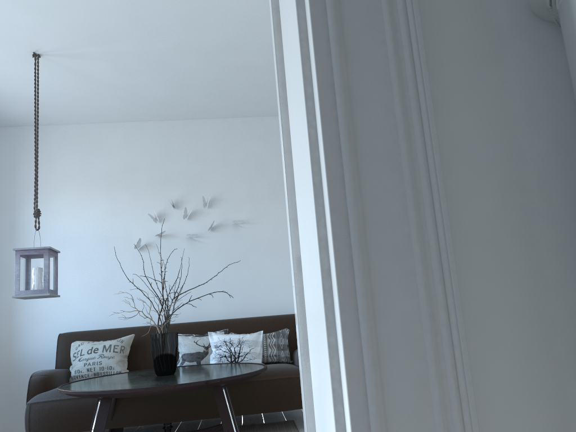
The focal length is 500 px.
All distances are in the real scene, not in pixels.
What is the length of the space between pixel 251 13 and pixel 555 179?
2.93m

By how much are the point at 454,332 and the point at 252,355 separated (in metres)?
3.45

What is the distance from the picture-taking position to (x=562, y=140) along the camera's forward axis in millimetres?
834

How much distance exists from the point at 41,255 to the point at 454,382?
10.4 feet

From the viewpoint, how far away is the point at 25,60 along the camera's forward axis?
12.0 ft

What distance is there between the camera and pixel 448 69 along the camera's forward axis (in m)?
0.84

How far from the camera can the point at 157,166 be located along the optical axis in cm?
483

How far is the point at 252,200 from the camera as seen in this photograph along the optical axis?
4849mm

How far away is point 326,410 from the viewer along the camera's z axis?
2.51 ft

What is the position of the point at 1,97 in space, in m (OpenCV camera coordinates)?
(-2.40, -1.07, 4.18)

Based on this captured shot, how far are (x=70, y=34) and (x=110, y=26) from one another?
12.0 inches

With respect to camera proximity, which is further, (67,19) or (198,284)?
(198,284)

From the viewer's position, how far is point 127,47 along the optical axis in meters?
3.61

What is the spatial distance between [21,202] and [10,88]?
1.10m

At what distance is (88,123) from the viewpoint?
4846 millimetres

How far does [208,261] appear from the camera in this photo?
4.70 meters

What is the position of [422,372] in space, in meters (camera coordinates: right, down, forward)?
(0.19, 0.20, 0.69)

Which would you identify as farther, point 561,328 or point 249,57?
point 249,57

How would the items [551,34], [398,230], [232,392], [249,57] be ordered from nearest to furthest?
[398,230] < [551,34] < [232,392] < [249,57]

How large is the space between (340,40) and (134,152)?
4375mm

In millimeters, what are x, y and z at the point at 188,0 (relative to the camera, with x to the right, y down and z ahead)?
(-627, -1416, 3148)

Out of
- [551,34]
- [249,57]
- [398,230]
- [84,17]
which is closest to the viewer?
[398,230]

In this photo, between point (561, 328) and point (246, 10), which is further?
point (246, 10)
